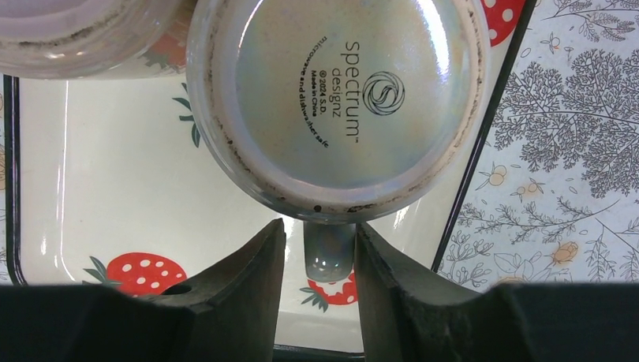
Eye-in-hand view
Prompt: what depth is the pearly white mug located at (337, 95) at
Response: 3.7 inches

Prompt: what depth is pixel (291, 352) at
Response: 10.2 inches

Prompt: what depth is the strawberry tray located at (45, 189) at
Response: 7.9 inches

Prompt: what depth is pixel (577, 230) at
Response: 10.2 inches

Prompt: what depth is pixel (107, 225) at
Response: 8.4 inches

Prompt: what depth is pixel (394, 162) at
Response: 3.8 inches

